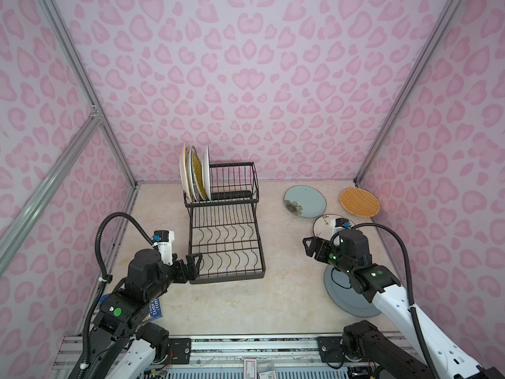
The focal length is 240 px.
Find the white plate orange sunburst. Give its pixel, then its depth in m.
(191, 181), 0.760 m
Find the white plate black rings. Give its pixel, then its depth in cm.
(205, 167), 78.3 cm
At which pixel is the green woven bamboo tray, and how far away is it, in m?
(197, 168), 0.777 m
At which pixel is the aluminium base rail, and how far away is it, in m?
(239, 350), 0.763 m
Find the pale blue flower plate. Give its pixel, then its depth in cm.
(305, 200), 113.6 cm
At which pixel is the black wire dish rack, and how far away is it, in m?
(224, 232), 1.023 m
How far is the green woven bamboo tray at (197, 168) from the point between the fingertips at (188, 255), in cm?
27.8
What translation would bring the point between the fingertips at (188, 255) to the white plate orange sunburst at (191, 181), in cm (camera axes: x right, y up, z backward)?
0.0, 22.7, -4.2
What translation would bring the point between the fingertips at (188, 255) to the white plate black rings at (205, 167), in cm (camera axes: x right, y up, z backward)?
4.5, 27.5, -6.5
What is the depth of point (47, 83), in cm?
72.0
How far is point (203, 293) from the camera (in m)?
0.870
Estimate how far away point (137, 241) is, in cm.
101.4
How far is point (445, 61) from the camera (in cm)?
75.7
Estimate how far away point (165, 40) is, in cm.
79.1
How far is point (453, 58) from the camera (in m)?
0.730
